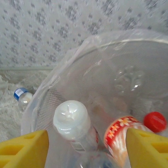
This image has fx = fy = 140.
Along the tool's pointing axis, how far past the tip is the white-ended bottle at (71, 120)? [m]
0.085
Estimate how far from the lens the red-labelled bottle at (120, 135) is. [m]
0.171
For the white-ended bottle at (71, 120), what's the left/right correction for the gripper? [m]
left: 0.022
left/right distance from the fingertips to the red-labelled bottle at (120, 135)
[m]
right: 0.043
